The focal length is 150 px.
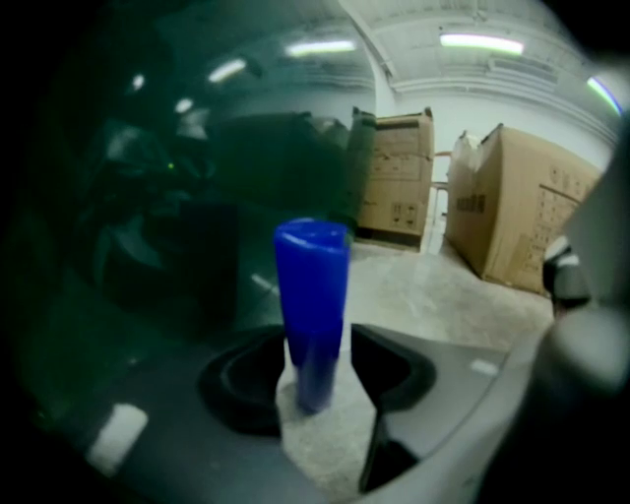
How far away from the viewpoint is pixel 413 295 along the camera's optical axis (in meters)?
0.278

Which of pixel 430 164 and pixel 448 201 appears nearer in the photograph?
pixel 430 164

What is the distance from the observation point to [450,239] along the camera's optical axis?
0.645 metres

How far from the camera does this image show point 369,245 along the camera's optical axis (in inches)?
23.41

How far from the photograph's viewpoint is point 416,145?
38.3 centimetres

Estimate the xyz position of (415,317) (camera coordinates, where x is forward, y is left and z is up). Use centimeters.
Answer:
(22.1, -17.6, -11.7)

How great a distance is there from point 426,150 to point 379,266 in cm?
43.0

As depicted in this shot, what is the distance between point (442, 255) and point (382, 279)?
368mm

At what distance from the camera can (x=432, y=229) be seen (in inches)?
37.91

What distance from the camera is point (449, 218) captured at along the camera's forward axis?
689mm

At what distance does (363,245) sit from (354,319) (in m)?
0.410

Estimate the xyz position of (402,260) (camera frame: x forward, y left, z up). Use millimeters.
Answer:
(451, -285, -29)

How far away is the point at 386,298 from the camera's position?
278 millimetres

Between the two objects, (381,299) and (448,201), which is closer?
(381,299)

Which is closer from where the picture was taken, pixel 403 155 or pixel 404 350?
pixel 404 350

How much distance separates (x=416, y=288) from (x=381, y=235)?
0.313 m

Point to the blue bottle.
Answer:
[312,295]

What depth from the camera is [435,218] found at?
1334 mm
